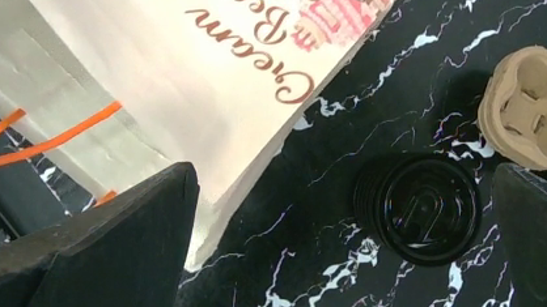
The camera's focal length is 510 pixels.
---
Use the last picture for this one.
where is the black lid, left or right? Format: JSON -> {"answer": "right"}
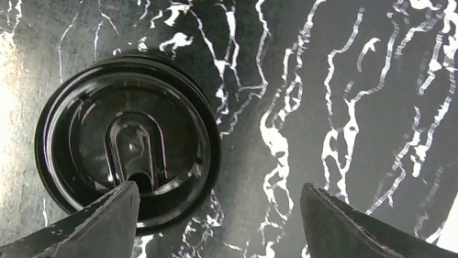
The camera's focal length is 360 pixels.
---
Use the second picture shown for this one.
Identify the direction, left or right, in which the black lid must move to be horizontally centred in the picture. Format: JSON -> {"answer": "right"}
